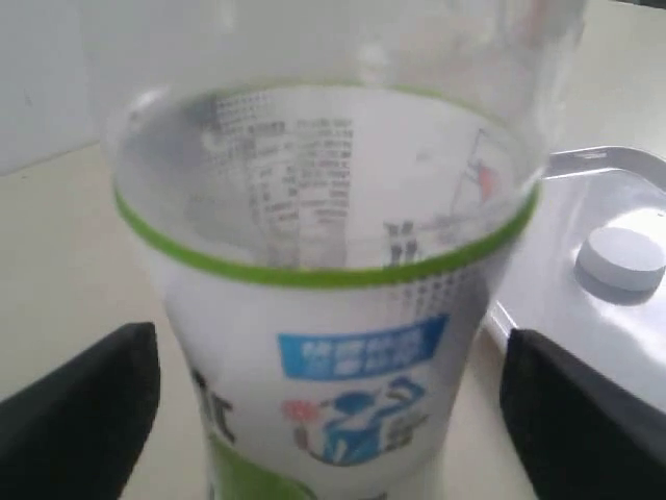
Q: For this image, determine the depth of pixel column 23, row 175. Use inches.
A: 13
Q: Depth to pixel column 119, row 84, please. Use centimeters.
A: 37
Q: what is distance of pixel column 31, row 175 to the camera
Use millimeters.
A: 341
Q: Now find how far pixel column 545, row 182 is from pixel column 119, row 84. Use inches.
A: 12
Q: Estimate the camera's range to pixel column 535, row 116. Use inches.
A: 16
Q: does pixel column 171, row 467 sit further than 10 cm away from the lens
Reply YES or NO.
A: YES
